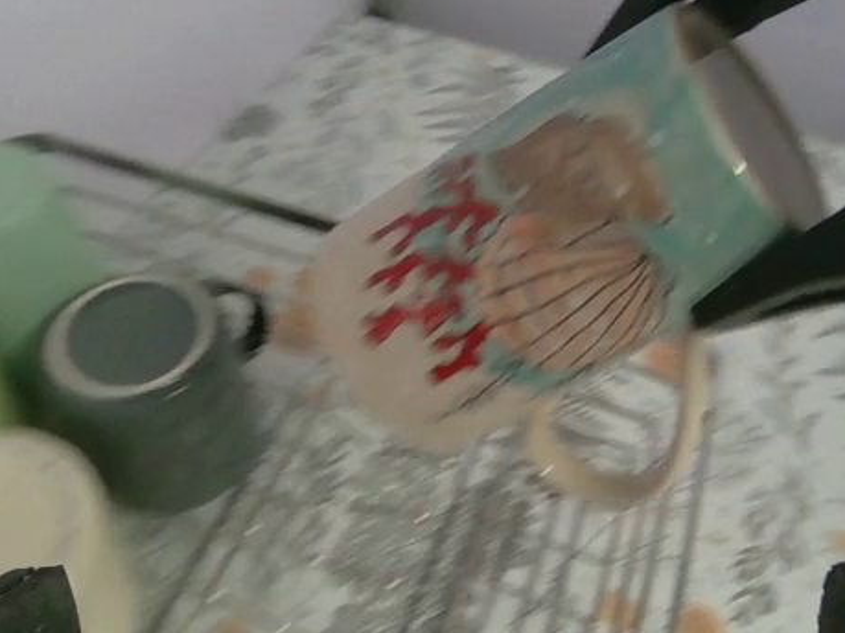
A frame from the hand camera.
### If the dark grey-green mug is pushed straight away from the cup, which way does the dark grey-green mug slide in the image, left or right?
left

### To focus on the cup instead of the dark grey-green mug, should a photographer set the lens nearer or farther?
nearer

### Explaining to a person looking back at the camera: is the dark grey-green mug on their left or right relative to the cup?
right

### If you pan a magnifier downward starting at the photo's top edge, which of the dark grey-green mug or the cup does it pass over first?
the cup

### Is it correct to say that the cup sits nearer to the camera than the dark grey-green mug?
yes

